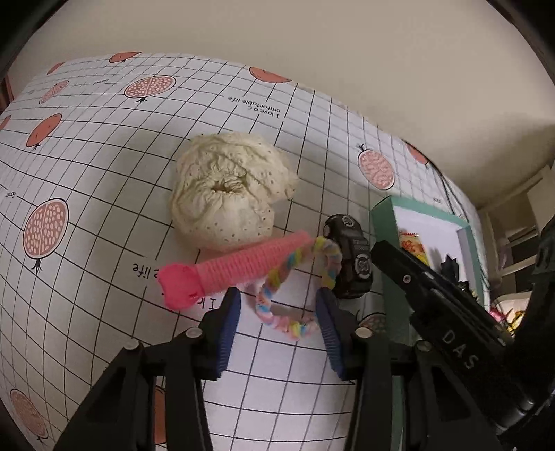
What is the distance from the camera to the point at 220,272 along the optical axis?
0.121 metres

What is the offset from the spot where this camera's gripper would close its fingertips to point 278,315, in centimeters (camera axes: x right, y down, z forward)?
(0.2, 2.1, 1.7)

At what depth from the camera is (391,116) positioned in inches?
12.01

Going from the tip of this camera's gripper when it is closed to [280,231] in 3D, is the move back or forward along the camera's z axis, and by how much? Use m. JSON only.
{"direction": "forward", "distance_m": 0.041}

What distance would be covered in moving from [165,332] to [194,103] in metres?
0.231

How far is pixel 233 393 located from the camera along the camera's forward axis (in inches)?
4.68

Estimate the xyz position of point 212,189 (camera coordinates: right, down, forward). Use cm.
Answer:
(-4.3, -3.3, 13.5)

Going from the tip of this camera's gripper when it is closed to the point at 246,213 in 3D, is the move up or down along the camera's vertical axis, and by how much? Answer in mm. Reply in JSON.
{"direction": "up", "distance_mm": 51}

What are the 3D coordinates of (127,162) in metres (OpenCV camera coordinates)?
(-0.136, -0.070, 0.150)

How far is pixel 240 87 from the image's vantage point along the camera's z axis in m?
0.225

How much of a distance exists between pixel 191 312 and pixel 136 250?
0.200 ft

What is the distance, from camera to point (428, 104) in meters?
0.255

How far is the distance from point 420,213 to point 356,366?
23.4 cm

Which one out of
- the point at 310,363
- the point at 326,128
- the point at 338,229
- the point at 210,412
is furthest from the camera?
the point at 326,128

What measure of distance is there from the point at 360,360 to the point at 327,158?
0.207 m

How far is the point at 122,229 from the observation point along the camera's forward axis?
0.133m

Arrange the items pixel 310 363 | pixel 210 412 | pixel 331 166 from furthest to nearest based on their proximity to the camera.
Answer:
pixel 331 166 → pixel 310 363 → pixel 210 412

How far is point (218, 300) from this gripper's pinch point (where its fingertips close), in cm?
4.2

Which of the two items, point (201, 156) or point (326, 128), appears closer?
point (201, 156)

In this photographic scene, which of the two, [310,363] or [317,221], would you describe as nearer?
[310,363]

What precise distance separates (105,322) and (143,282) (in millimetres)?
46

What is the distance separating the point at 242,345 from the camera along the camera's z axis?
0.439ft

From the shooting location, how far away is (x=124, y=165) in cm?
14.8

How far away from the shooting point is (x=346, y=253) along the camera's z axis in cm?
15.5

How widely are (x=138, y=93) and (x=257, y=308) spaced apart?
0.933 ft

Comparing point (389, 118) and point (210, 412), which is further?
point (389, 118)

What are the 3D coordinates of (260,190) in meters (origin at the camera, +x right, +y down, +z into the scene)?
(-0.011, -0.032, 0.139)
